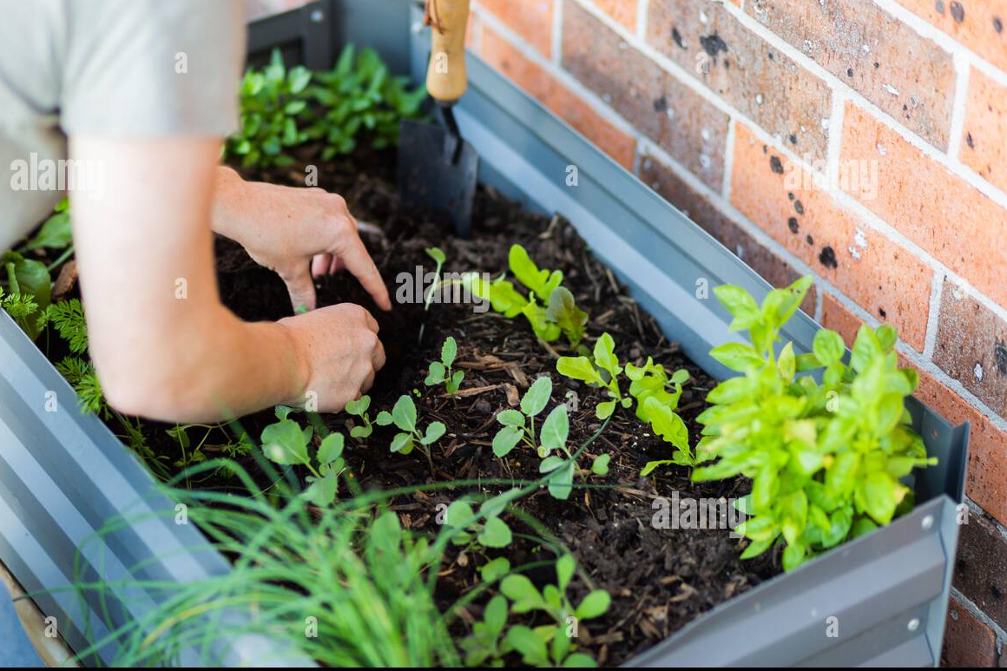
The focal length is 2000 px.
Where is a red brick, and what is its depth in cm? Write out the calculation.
Position in the image: (831, 237)
Opposite edges: (734, 154), (926, 320)
Size in pixels = √((926 − 734)² + (320 − 154)²) = 254 px
Physical size ≈ 17.7 cm
Depth = focal length × physical size ÷ size in pixels = 2000 × 17.7 ÷ 254 = 139.4 cm
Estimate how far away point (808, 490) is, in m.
1.182
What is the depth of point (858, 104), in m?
1.325
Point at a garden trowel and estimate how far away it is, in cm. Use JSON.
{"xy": [446, 82], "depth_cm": 151.1}
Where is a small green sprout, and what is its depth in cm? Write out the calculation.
Position in the image: (539, 300)
Opposite edges: (466, 274), (585, 328)
Size in pixels = √((585 − 466)² + (328 − 274)²) = 131 px
Physical size ≈ 9.3 cm
Depth = focal length × physical size ÷ size in pixels = 2000 × 9.3 ÷ 131 = 142.0 cm
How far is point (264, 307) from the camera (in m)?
1.428
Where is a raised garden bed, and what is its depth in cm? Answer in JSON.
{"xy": [498, 358], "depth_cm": 142.4}
